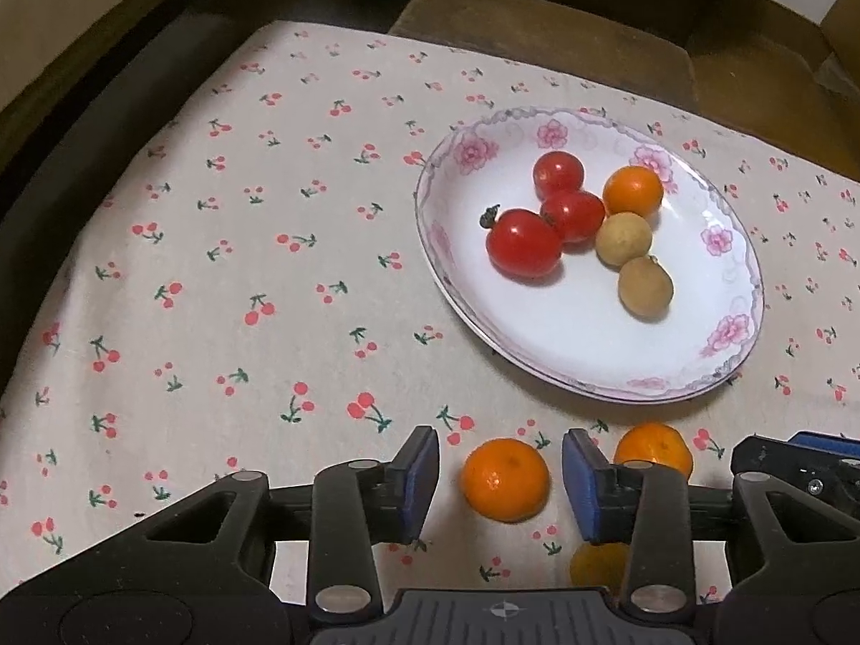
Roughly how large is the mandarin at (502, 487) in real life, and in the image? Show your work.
True size ≈ 3.2 cm
Opposite edges: (489, 517), (523, 442)
Size in pixels = √((523 − 489)² + (517 − 442)²) = 82 px
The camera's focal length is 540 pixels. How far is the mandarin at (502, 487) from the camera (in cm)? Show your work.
Distance from the camera = focal length × true size ÷ size in pixels = 540 × 3.2 ÷ 82 = 21.1 cm
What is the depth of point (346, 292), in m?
0.240
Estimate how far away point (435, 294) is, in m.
0.251
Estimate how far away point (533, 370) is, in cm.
20.5
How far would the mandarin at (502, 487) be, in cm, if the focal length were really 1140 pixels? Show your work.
Distance from the camera = focal length × true size ÷ size in pixels = 1140 × 3.2 ÷ 82 = 44.5 cm
